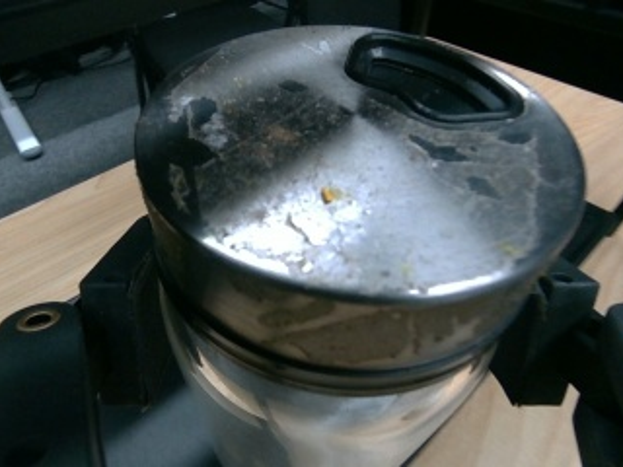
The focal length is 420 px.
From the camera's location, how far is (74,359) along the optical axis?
0.06 meters

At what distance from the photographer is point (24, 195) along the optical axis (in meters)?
1.41

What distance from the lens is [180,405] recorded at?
0.670 ft

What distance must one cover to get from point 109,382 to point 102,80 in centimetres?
238.1

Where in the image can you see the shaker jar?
(359, 195)

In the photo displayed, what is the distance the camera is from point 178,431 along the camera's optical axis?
19.7cm

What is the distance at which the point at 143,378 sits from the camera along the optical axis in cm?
7.9

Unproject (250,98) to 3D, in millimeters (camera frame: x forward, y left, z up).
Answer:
(75, 11, 24)

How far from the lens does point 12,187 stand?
143.6 cm

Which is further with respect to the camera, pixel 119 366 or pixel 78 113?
pixel 78 113

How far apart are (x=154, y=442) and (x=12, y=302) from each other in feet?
0.43

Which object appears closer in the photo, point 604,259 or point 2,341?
point 2,341

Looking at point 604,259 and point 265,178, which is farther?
point 604,259

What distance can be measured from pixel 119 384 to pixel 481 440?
0.589 ft

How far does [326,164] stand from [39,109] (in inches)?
88.26

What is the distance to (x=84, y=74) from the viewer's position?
2120 mm

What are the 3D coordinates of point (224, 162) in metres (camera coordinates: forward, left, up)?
(0.065, 0.014, 0.011)

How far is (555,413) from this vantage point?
0.21 metres
